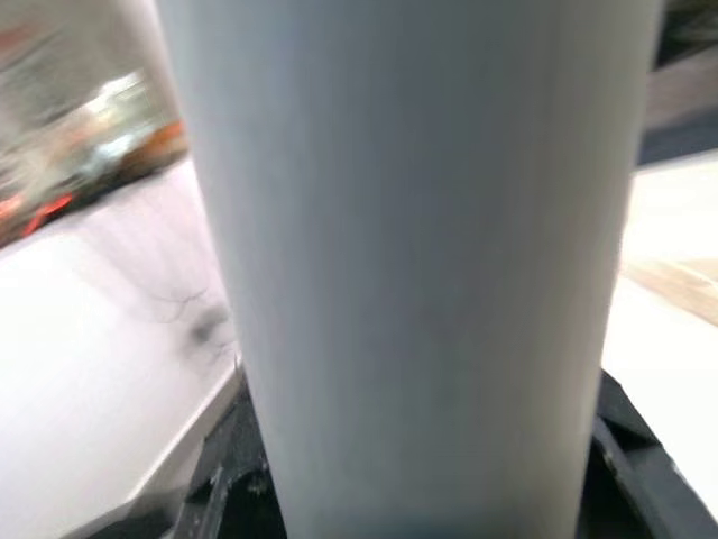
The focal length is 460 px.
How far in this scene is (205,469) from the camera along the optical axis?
0.205 feet

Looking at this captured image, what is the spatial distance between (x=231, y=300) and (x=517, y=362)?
3.5cm

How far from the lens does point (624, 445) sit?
0.210 feet

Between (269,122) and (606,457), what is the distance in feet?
0.200

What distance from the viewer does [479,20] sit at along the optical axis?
38 mm

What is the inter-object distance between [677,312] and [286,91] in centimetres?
35.9

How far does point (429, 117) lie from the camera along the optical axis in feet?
0.136

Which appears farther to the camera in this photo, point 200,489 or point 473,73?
point 200,489

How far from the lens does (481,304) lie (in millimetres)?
48

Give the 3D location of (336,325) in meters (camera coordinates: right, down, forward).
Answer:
(-0.002, 0.007, 0.049)

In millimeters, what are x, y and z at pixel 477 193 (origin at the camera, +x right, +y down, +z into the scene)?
(11, -7, 44)

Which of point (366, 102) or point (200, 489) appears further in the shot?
point (200, 489)

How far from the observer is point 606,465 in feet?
0.200

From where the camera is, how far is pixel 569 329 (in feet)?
0.174

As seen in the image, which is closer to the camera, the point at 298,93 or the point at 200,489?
the point at 298,93

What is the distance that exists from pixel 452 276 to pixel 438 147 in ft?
0.043

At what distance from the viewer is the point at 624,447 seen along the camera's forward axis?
0.064 m

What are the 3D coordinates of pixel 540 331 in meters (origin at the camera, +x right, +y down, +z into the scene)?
(0.020, 0.008, 0.051)

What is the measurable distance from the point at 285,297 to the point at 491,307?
22 mm

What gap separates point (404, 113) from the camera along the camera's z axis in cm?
4.1
